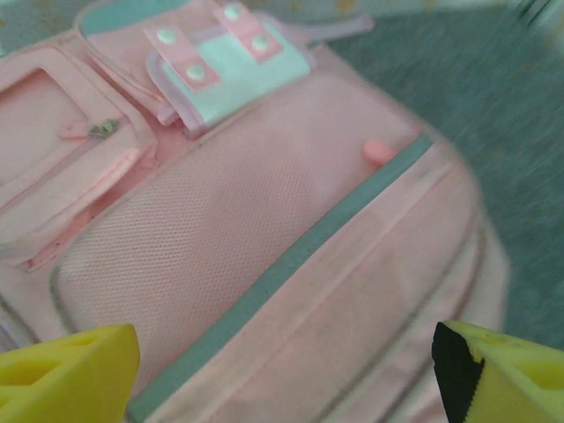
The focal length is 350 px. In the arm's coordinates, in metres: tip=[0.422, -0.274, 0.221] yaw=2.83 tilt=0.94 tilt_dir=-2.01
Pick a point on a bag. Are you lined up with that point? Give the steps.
Bag: pixel (285, 263)
Going straight down, the gripper lands at: (261, 358)
Offset right in the image ≈ 0.009 m
Offset up in the image ≈ 0.040 m
Image right, in the arm's axes = (cos(yaw), sin(yaw)) = (cos(2.83), sin(2.83)) = (-0.952, 0.307)
Image up, in the arm's axes = (-sin(yaw), cos(yaw)) = (-0.307, -0.952)
Move = offset right · image right + offset up · image up = 0.009 · (-0.952, 0.307) + 0.040 · (-0.307, -0.952) = (-0.021, -0.035) m
Goal = tip + move = (0.422, -0.274) + (-0.021, -0.035) = (0.401, -0.309) m
Distance to move = √((-0.021)² + (-0.035)²) = 0.041 m
Lined up (within 0.02 m)? 0.041 ≥ 0.02, so no
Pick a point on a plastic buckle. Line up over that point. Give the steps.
Plastic buckle: pixel (235, 18)
Going straight down, the gripper lands at: (261, 358)
Offset right in the image ≈ -0.023 m
Offset up in the image ≈ 0.235 m
Image right, in the arm's axes = (cos(yaw), sin(yaw)) = (cos(2.83), sin(2.83)) = (-0.952, 0.307)
Image up, in the arm's axes = (-sin(yaw), cos(yaw)) = (-0.307, -0.952)
Move = offset right · image right + offset up · image up = -0.023 · (-0.952, 0.307) + 0.235 · (-0.307, -0.952) = (-0.050, -0.231) m
Goal = tip + move = (0.422, -0.274) + (-0.050, -0.231) = (0.372, -0.505) m
Distance to move = √((-0.050)² + (-0.231)²) = 0.236 m
Lined up before the move (within 0.02 m)? 0.236 ≥ 0.02, so no
